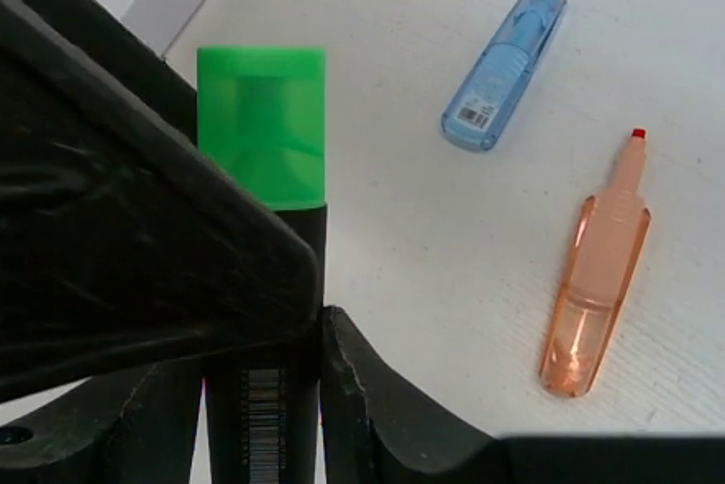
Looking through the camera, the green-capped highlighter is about twelve centimetres away.
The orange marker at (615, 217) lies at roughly twenty-six centimetres from the camera.
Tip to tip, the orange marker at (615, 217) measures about twelve centimetres.
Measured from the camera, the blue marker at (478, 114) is twenty-nine centimetres away.
